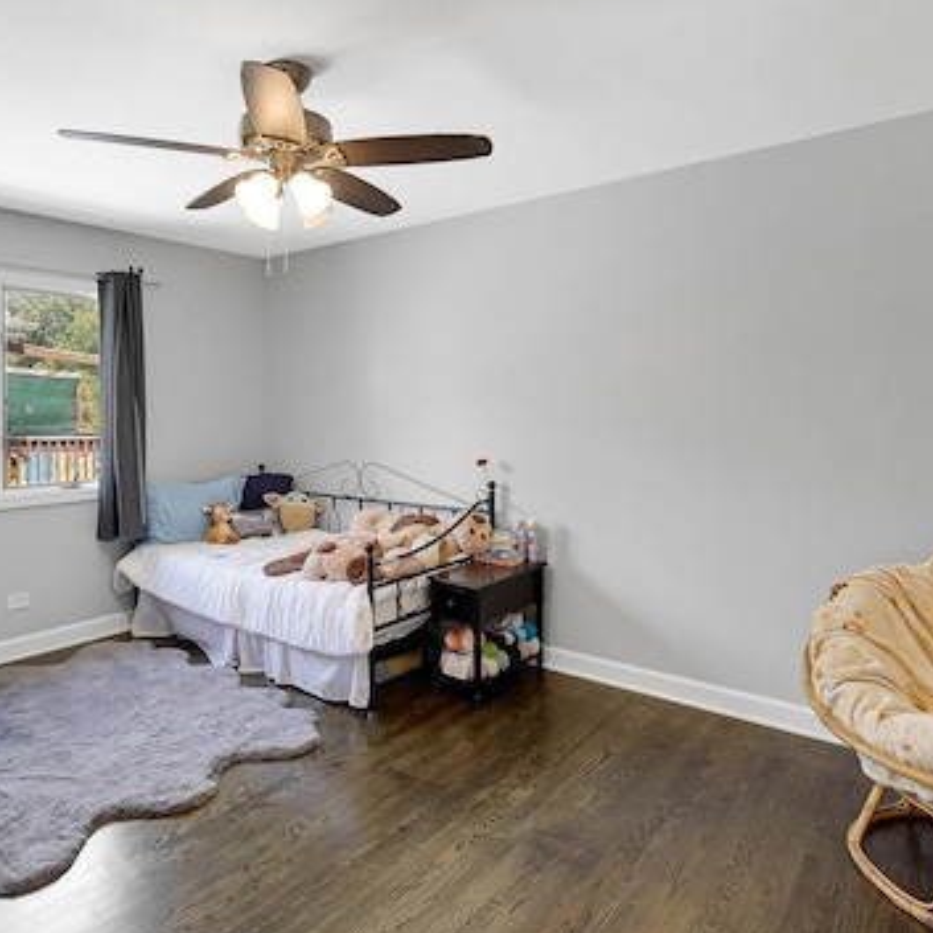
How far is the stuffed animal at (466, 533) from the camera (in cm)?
403.7
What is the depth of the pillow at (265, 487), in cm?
516.0
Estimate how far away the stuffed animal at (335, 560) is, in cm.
368.2
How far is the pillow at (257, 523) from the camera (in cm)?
488.3
